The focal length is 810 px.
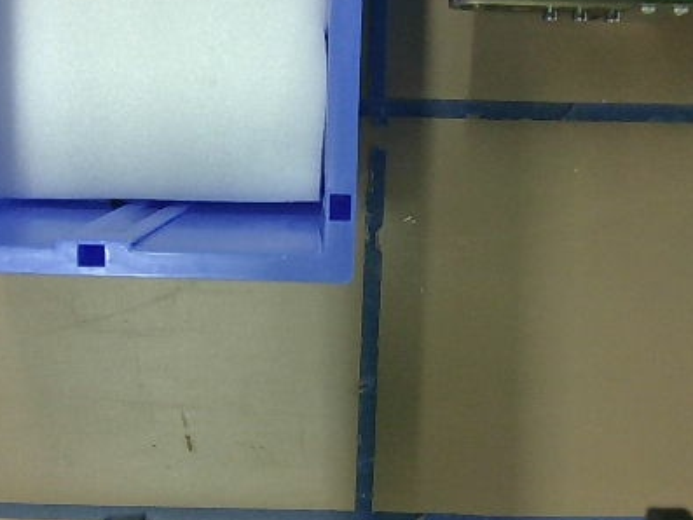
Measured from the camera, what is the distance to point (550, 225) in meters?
0.44

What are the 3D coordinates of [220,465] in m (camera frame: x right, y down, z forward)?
(-0.072, 0.118, 0.466)

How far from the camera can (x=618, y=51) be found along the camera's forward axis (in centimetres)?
42.9

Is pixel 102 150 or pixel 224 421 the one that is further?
pixel 224 421

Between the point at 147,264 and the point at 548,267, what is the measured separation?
23.4 centimetres

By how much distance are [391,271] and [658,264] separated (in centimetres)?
14.7

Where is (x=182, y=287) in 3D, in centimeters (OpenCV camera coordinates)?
(-9.1, 1.5, 44.9)

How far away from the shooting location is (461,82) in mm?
431

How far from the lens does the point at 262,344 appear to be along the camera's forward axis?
0.45 m

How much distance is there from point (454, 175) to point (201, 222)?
5.68 inches

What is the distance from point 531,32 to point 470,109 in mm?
51

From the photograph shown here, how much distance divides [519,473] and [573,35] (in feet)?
0.81

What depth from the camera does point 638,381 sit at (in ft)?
1.51

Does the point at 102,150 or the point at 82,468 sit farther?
the point at 82,468

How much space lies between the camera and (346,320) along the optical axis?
45.2 cm

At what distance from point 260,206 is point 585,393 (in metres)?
0.21

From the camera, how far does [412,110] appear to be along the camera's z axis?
0.43 m

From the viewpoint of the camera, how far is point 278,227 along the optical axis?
14.48 inches

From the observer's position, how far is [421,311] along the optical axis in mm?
452

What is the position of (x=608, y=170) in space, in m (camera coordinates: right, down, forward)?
(0.142, -0.049, 0.439)

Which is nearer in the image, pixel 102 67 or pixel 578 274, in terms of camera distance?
pixel 102 67
